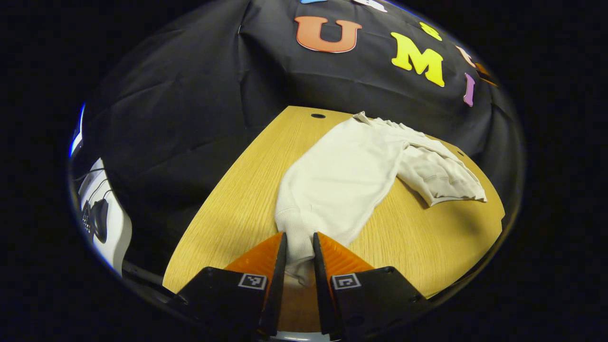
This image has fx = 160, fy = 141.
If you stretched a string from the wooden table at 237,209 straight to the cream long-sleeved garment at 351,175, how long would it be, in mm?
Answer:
Best guess: 167 millimetres.
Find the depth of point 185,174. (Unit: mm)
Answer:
Roughly 498 millimetres.
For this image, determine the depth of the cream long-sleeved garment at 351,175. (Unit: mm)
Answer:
Its depth is about 222 millimetres.
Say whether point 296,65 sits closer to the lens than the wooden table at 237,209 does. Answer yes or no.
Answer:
no
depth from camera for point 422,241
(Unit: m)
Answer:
That's 0.134 metres.
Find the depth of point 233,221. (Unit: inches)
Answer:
Approximately 5.9 inches.
